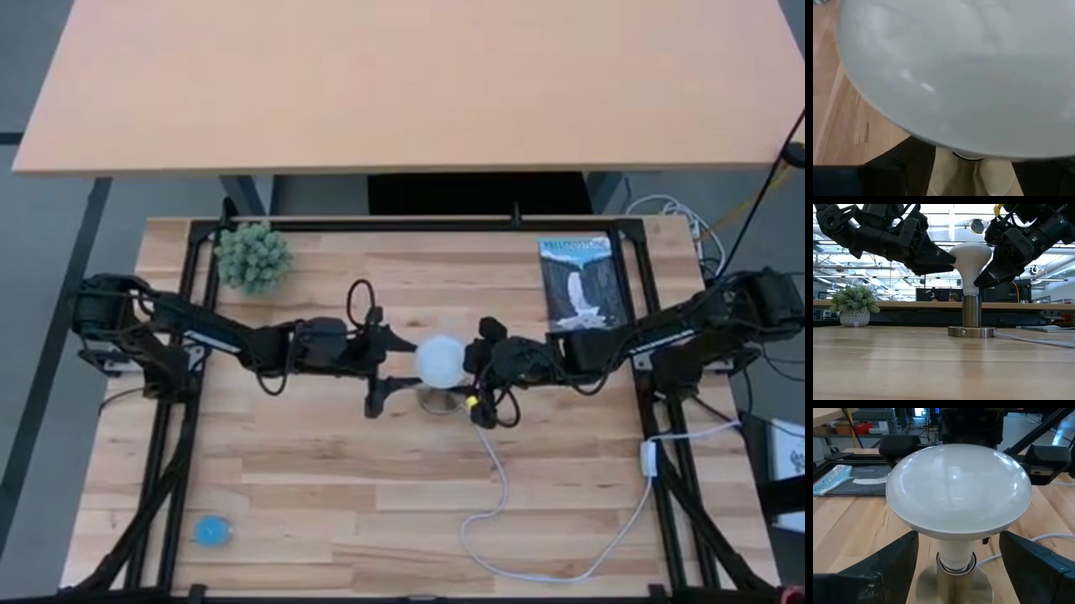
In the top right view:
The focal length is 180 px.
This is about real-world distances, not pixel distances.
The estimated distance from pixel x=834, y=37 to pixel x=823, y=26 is 4.9 centimeters.
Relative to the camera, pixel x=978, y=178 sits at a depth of 18.0 centimeters.
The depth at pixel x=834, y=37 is 32.9 centimeters.
